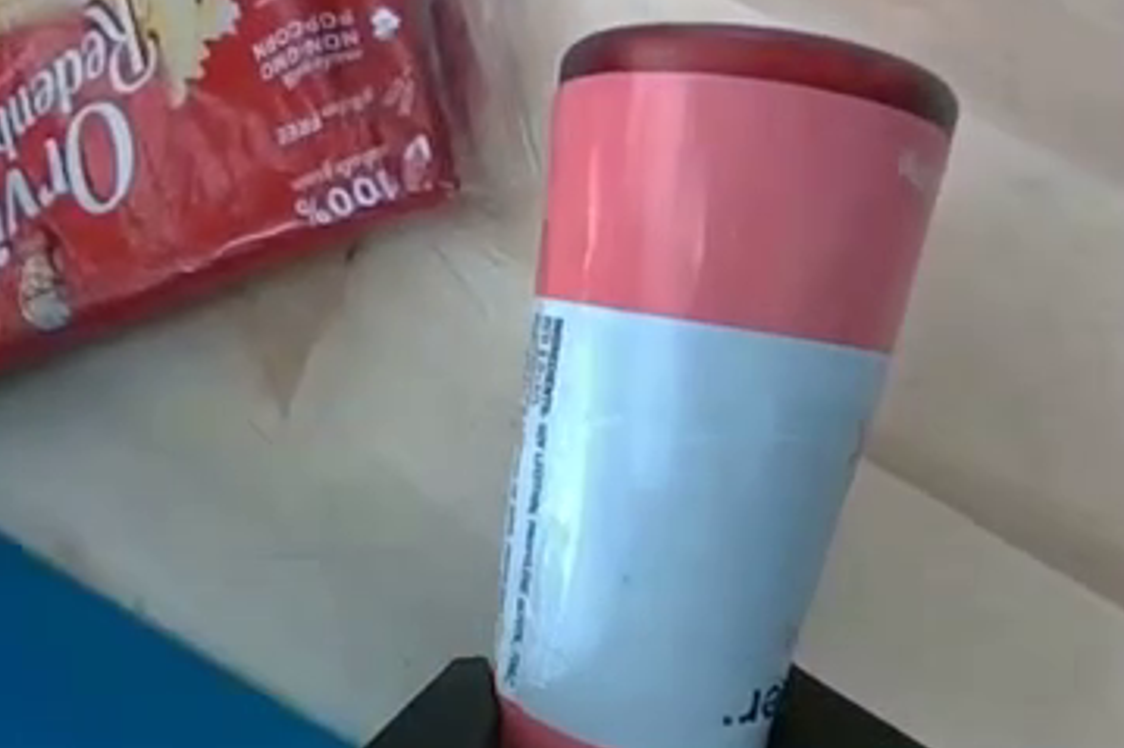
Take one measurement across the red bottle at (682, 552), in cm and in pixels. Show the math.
Actual span ≈ 2.6 cm
Edges: (509, 508), (815, 586)
Span in pixels = √((815 - 509)² + (586 - 508)²) = 316 px
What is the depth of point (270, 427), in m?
0.180
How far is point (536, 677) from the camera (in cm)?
8.5
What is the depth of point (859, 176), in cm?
7.2
